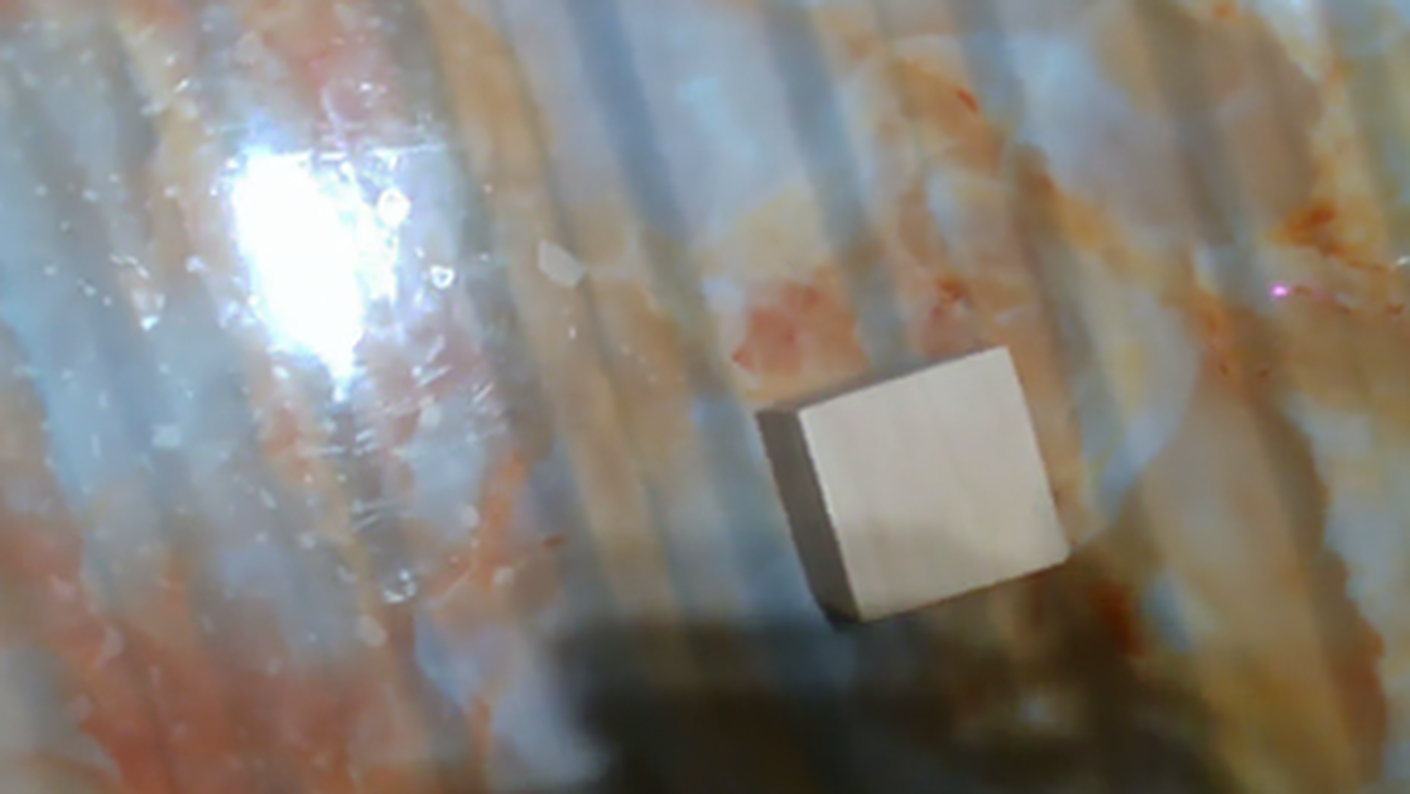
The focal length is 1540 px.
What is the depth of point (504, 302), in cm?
38.4
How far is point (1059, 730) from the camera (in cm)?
39.6
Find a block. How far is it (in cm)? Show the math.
Pixel: (908, 456)
Edges: (884, 386), (946, 596)
Size in the image = sqrt((946 - 884)**2 + (596 - 386)**2) = 219 px
True size ~ 4.8 cm
Distance = focal length * true size / size in the image = 1540 * 4.8 / 219 = 33.8 cm
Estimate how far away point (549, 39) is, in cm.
38.0
